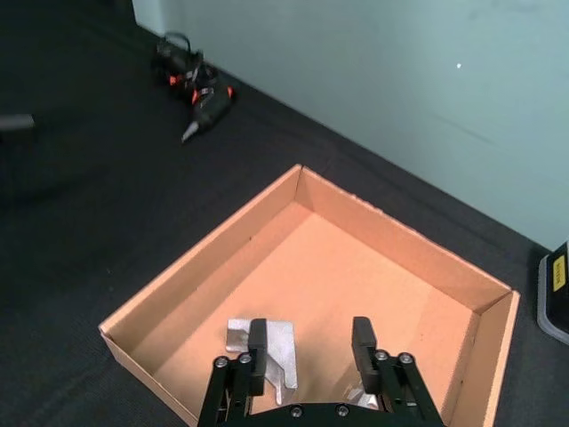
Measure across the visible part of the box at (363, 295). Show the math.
True span ≈ 26.2 cm
Opposite edges: (136, 294), (518, 297)
Span in pixels = √((518 - 136)² + (297 - 294)²) = 382 px
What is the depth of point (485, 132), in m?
0.58
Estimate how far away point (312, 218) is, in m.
0.32
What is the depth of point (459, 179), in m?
0.65
